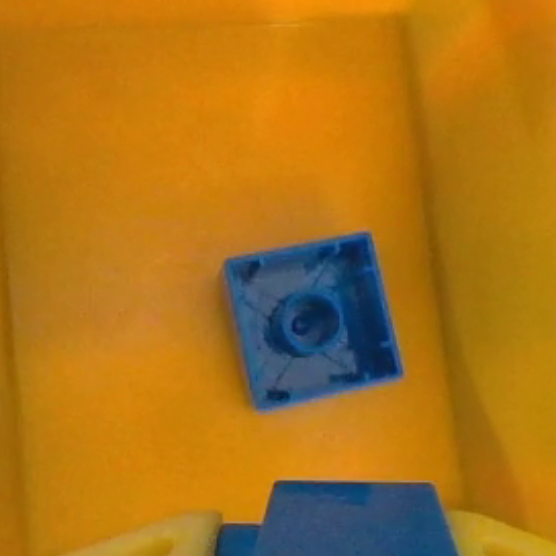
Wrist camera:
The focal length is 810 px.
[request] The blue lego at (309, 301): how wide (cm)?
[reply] I'd estimate 3.1 centimeters.
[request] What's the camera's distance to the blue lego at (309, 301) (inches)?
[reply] Close to 6.6 inches.
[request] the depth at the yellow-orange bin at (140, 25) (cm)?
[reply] Somewhere near 18.3 centimeters.
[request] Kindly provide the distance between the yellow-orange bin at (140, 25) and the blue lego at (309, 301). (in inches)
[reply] The distance is about 2.9 inches.
